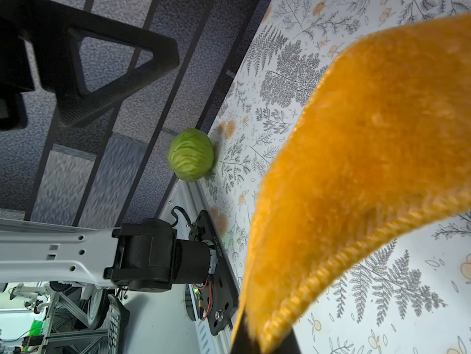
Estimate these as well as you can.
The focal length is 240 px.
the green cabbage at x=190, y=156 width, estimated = 0.087 m
